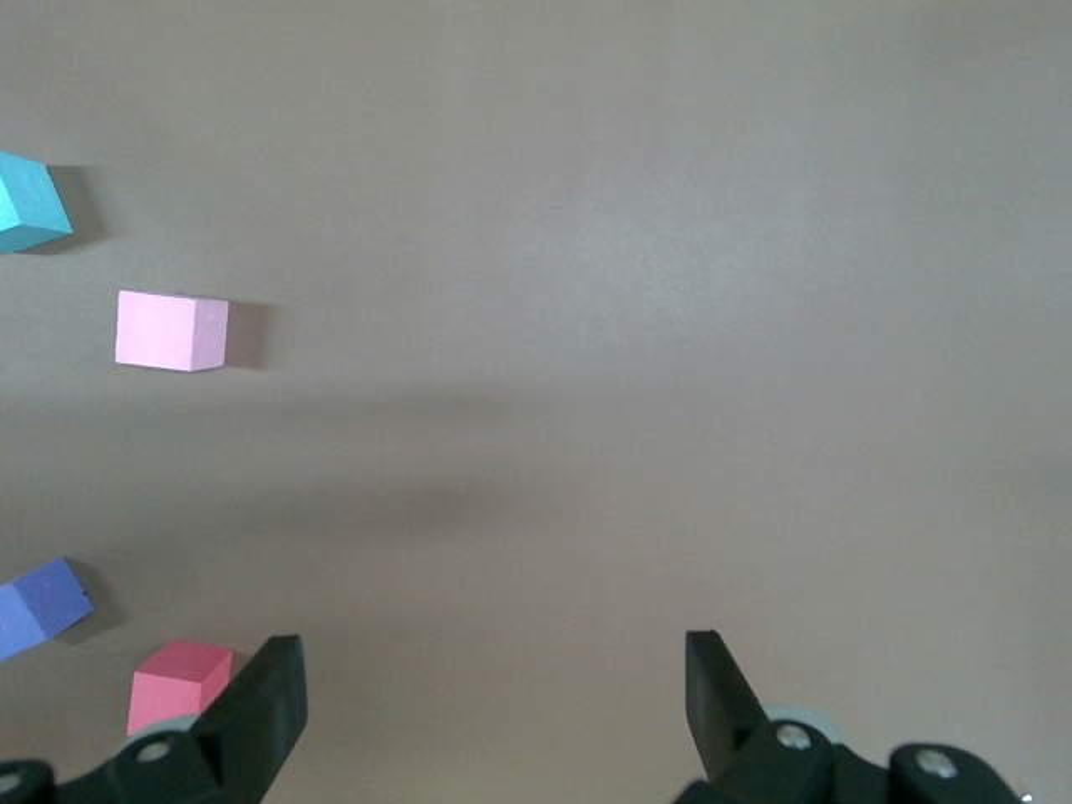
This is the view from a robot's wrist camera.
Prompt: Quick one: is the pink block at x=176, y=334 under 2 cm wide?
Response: No

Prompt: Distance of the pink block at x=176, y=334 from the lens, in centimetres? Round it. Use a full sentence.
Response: The pink block at x=176, y=334 lies at roughly 51 cm from the camera.

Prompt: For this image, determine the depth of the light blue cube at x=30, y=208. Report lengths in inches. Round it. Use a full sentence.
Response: From where the picture was taken, the light blue cube at x=30, y=208 is about 20 in away.

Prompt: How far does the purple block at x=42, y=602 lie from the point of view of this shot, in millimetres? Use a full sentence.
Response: The range from the camera to the purple block at x=42, y=602 is 564 mm.

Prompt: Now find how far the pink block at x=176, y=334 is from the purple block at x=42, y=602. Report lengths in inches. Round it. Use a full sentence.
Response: The distance separating the purple block at x=42, y=602 and the pink block at x=176, y=334 is roughly 11 in.

